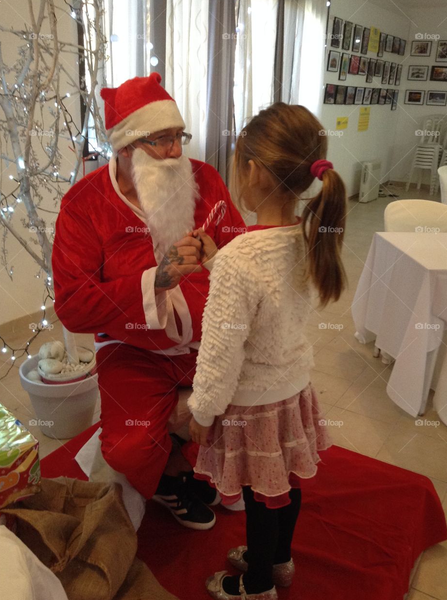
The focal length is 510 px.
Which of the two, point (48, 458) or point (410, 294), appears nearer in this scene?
point (48, 458)

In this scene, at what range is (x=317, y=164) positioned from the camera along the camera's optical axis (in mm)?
1070

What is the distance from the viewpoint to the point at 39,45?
6.07 feet

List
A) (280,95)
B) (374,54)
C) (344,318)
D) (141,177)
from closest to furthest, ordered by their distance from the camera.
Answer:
(141,177), (344,318), (280,95), (374,54)

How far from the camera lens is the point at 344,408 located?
2424 mm

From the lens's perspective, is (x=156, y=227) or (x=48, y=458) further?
(x=48, y=458)

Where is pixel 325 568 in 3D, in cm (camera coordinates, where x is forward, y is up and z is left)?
(150, -79, -30)

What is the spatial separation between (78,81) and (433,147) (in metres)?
6.06

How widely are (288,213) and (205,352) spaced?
1.20 feet

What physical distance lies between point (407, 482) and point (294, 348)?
94 centimetres

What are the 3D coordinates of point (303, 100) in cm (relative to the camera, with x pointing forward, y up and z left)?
(571, 225, -90)

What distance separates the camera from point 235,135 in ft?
14.0

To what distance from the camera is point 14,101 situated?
77.6 inches

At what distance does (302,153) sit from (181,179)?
626 millimetres

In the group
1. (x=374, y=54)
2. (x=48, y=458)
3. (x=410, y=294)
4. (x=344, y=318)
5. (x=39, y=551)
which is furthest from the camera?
(x=374, y=54)

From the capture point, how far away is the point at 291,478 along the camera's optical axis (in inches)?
50.7

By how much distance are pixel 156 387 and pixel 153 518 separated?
455 millimetres

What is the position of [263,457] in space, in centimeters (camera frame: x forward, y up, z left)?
(118, -37, -9)

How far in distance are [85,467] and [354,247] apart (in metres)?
3.80

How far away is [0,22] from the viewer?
103 inches

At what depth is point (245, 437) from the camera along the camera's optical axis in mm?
1193

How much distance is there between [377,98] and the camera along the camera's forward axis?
7.57 metres

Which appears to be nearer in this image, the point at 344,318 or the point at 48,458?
the point at 48,458
